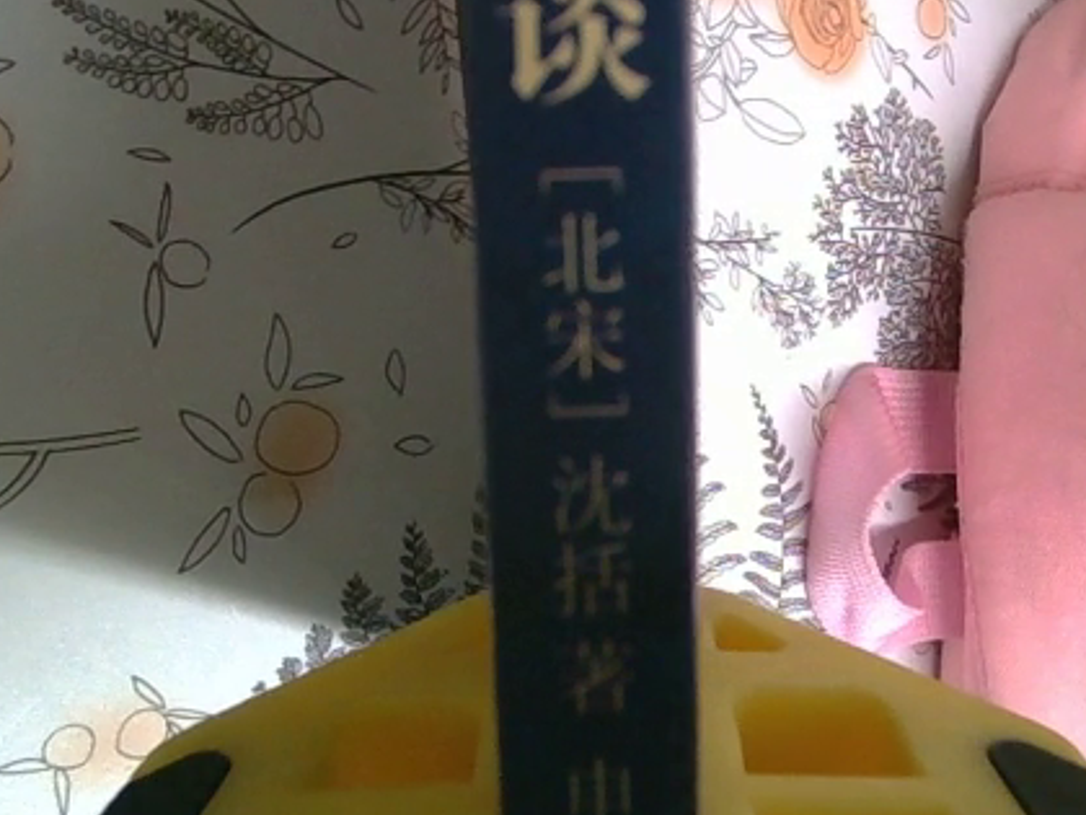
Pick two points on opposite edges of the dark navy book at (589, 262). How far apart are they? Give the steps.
Real size ≈ 1.0 cm
Endpoints: (480, 265), (689, 261)
Apparent size = √((689 - 480)² + (265 - 261)²) = 209 px
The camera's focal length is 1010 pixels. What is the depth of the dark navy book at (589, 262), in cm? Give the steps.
Depth = focal length · real size / apparent size = 1010 · 1.0 / 209 = 4.8 cm
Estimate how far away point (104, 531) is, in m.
0.130
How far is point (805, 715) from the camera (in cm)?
7.1
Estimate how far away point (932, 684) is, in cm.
7.2
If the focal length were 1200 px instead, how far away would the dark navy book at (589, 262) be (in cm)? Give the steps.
Depth = focal length · real size / apparent size = 1200 · 1.0 / 209 = 5.7 cm
